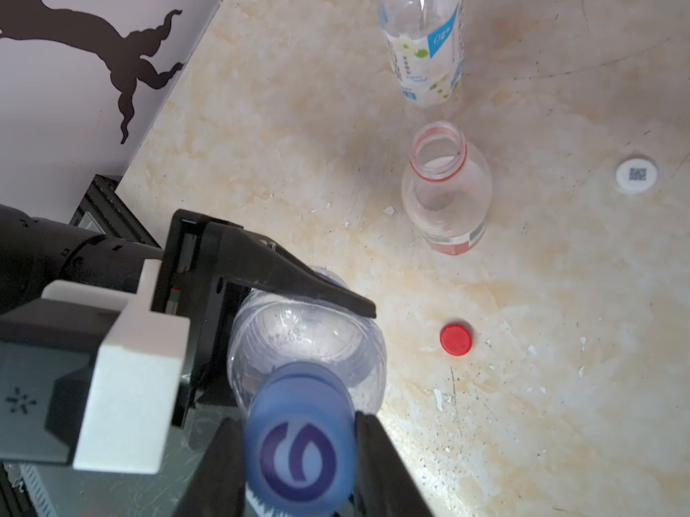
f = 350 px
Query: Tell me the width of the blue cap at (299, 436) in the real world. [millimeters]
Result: About 28 mm.
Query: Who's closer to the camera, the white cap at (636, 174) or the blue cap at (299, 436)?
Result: The blue cap.
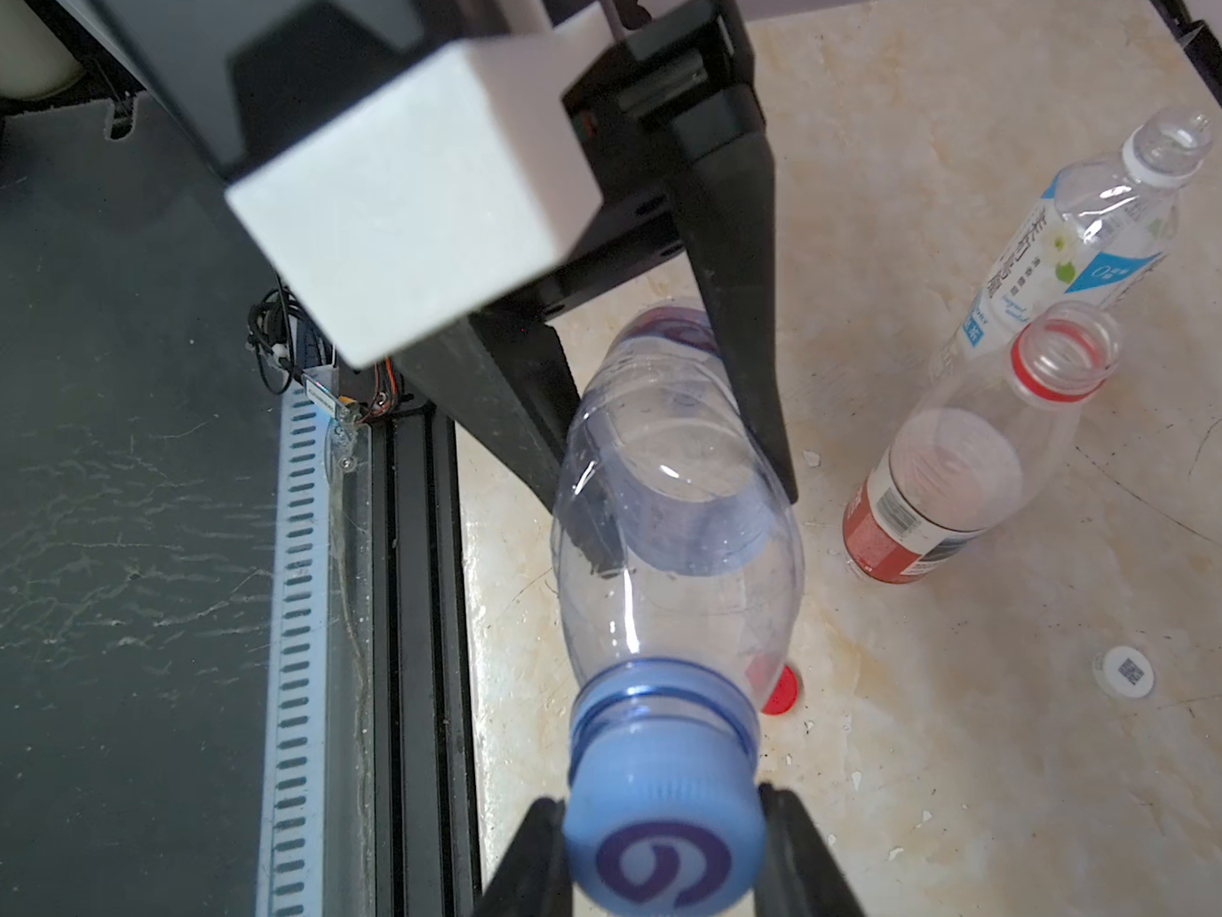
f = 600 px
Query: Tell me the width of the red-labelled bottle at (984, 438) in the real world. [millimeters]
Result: About 62 mm.
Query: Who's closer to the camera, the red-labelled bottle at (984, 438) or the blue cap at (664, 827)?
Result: The blue cap.
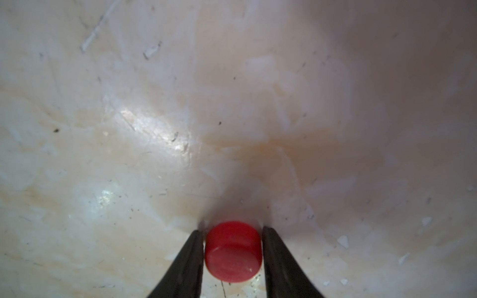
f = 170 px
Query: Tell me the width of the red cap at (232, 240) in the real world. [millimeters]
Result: About 29 mm.
